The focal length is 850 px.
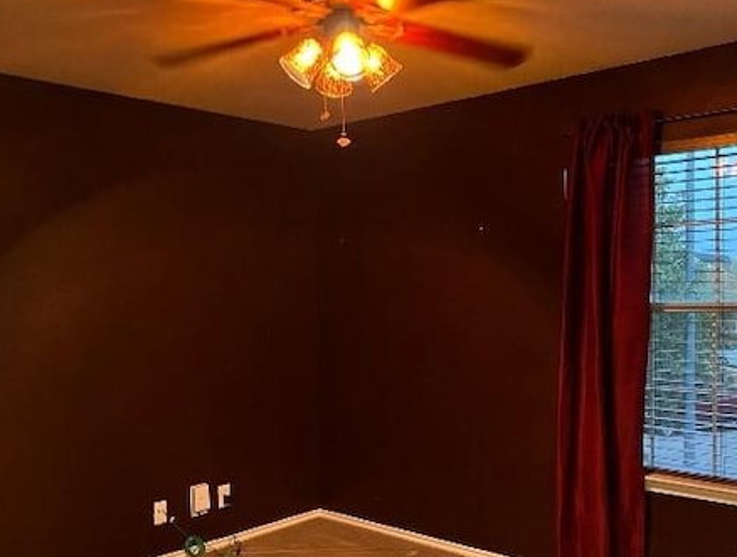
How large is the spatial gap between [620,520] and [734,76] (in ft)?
5.95

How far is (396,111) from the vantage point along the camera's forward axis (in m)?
4.42

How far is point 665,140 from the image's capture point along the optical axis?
3.44m

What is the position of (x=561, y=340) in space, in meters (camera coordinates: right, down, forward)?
(0.83, 0.27, 3.64)

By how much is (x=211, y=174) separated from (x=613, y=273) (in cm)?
207

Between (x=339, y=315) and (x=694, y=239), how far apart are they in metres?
2.04

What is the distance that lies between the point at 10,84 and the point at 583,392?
268 cm

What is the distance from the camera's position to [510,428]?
3960 mm

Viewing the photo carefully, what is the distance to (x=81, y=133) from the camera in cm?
383

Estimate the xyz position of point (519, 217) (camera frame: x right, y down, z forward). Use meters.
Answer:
(0.69, -0.28, 3.94)

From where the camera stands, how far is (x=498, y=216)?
402 centimetres

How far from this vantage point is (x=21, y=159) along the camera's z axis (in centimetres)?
363

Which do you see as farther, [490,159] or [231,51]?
[490,159]

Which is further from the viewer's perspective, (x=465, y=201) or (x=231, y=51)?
(x=465, y=201)

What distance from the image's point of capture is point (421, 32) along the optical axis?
3.01 metres

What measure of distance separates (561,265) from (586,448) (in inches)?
32.2

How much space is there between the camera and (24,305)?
3645 mm

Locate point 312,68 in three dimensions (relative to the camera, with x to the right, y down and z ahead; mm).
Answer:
(-167, -622, 2568)

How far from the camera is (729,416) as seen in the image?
329cm

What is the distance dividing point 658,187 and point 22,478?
2.92 metres

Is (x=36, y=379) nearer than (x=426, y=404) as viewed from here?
Yes
